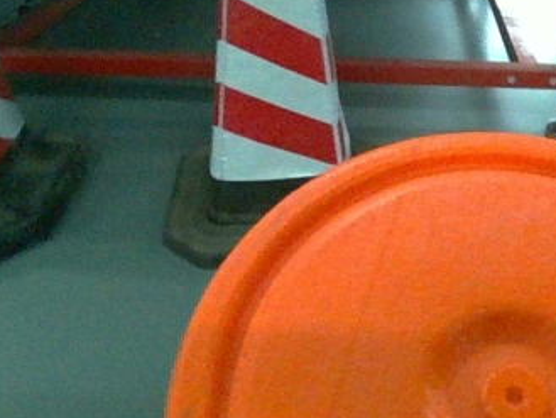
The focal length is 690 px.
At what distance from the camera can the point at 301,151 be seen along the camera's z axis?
1027 millimetres

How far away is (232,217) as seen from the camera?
107.5cm

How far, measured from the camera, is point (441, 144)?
78 mm

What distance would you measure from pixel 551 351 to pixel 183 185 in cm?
113.3

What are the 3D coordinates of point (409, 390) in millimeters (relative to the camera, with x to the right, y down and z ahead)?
(15, 20, 76)

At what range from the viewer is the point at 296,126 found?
1012 millimetres

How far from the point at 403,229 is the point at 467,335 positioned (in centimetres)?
1.4

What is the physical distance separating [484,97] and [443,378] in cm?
150.0

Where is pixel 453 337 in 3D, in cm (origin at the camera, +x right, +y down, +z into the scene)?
(2.0, 1.5, 7.6)

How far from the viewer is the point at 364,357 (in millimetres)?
78

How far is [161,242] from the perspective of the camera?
1106 mm

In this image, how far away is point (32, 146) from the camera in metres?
1.234

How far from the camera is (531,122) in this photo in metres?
1.371

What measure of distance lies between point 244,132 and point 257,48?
0.128 meters

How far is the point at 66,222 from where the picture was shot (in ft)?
3.851

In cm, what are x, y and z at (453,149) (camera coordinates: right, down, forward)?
(2.0, -0.7, 7.8)
